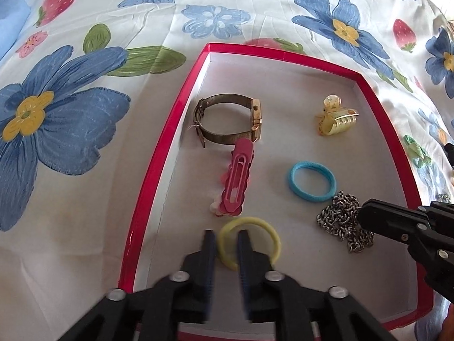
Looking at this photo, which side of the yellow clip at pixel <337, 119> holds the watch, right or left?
Left.
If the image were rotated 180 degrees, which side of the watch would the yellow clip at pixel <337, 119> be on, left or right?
Left.
